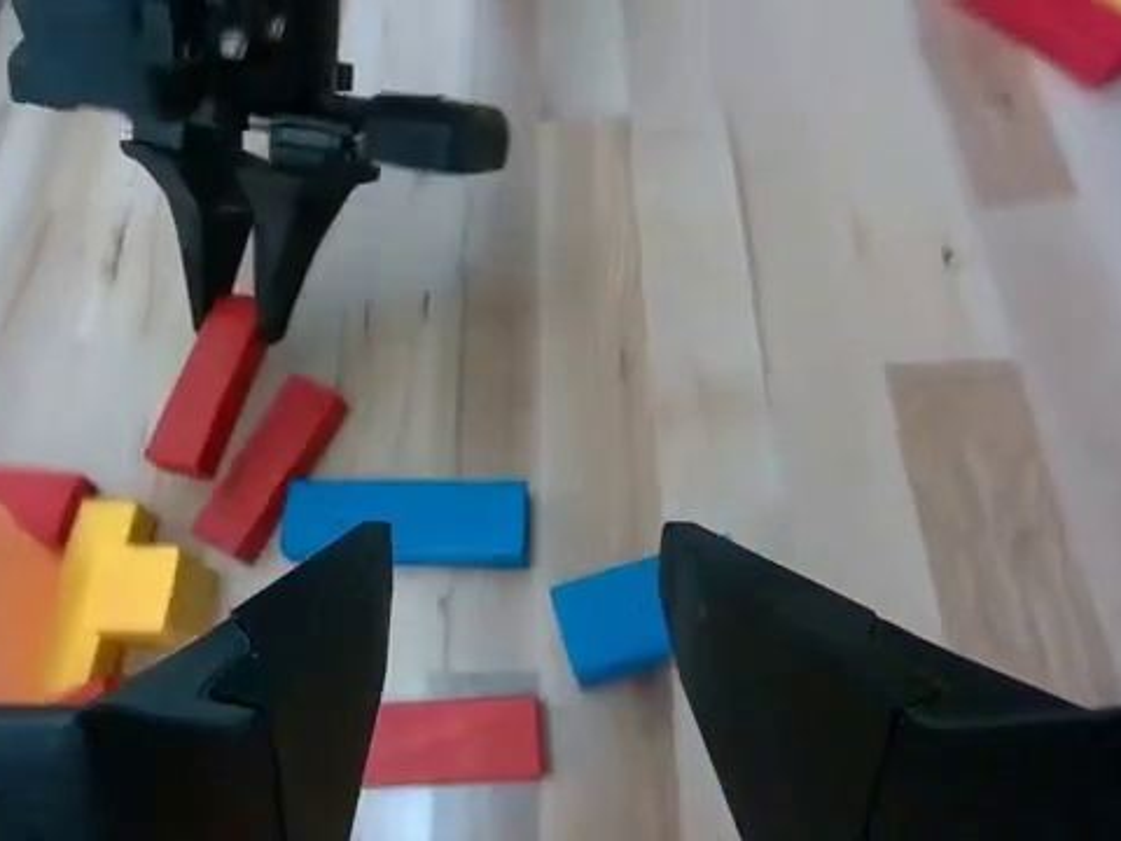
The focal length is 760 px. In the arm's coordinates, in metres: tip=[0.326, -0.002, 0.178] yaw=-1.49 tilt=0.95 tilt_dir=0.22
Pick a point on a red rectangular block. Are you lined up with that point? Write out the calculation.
Red rectangular block: at (468, 739)
Spot straight below the gripper: (592, 762)
Offset right in the picture ≈ -0.038 m
Offset up in the picture ≈ 0.005 m
Picture right, in the arm's axes = (cos(yaw), sin(yaw)) = (cos(-1.49), sin(-1.49)) = (0.081, -0.997)
Picture up, in the arm's axes = (-sin(yaw), cos(yaw)) = (0.997, 0.081)
Move = offset right * picture right + offset up * picture up = -0.038 * (0.081, -0.997) + 0.005 * (0.997, 0.081) = (0.002, 0.038) m
Goal = tip + move = (0.326, -0.002) + (0.002, 0.038) = (0.328, 0.036) m
Distance to move = sqrt(0.002^2 + 0.038^2) = 0.038 m
Lined up (within 0.02 m)? 0.038 >= 0.02, so no
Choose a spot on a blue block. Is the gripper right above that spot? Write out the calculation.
Blue block: at (458, 522)
Spot straight below the gripper: (592, 762)
Offset right in the picture ≈ -0.039 m
Offset up in the picture ≈ 0.077 m
Picture right, in the arm's axes = (cos(yaw), sin(yaw)) = (cos(-1.49), sin(-1.49)) = (0.081, -0.997)
Picture up, in the arm's axes = (-sin(yaw), cos(yaw)) = (0.997, 0.081)
Move = offset right * picture right + offset up * picture up = -0.039 * (0.081, -0.997) + 0.077 * (0.997, 0.081) = (0.074, 0.045) m
Goal = tip + move = (0.326, -0.002) + (0.074, 0.045) = (0.400, 0.043) m
Distance to move = sqrt(0.074^2 + 0.045^2) = 0.087 m
Lined up (within 0.02 m)? 0.087 >= 0.02, so no
